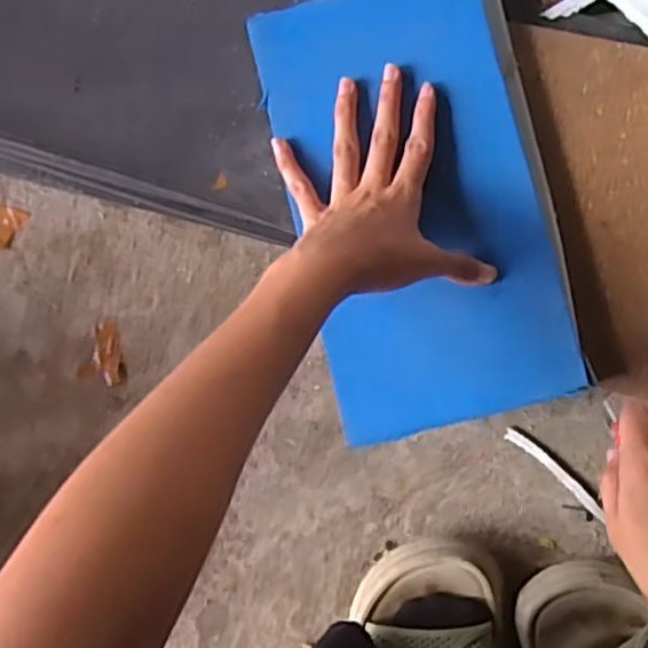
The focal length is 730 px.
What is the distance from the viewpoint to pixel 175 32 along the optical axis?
0.517m

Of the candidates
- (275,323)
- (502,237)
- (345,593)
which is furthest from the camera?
(345,593)

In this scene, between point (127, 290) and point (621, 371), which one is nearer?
point (621, 371)

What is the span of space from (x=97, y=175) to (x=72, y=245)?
8.4cm

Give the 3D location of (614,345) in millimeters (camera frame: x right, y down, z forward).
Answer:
(183, 14, 442)

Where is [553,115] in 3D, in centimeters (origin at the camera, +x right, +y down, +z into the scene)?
(15.1, -13.7, 45.6)

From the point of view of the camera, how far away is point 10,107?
0.531 meters

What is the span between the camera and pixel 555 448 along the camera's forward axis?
509 mm

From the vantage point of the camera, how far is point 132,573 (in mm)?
243

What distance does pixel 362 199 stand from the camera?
0.420 m

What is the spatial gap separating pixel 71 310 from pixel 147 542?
373 millimetres

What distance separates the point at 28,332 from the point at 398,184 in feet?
1.070

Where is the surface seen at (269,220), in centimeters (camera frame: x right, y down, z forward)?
(-3.7, -7.4, 51.9)

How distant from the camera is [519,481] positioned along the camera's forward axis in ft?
1.697

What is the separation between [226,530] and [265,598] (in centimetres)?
5.6

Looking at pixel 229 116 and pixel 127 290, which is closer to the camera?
pixel 229 116

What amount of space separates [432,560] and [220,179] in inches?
11.58

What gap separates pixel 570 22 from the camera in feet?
1.525

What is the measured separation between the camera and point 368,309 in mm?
447

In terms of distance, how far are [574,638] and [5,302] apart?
481 millimetres

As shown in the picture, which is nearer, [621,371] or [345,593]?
[621,371]

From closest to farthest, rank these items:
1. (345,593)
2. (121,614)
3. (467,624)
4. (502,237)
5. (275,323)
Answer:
(121,614)
(275,323)
(502,237)
(467,624)
(345,593)

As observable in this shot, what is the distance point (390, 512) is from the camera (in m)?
0.535
